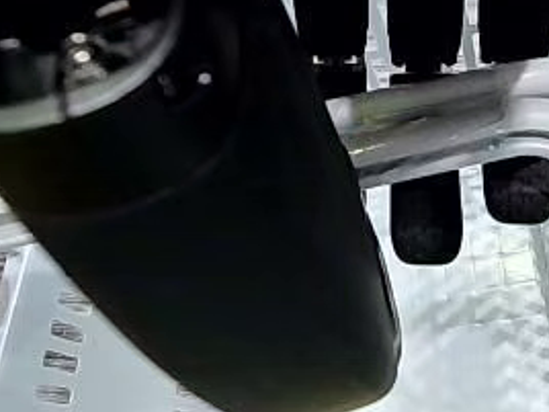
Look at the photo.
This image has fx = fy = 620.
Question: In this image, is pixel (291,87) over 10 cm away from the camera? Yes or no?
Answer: No

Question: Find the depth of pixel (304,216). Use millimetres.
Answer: 77 mm

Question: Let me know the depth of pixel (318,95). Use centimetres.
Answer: 7.5 cm

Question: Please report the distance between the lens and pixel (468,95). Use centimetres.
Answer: 9.7 cm

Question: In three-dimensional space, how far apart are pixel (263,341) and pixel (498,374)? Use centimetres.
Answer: 39.1 cm

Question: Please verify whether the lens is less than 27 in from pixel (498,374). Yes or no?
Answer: Yes

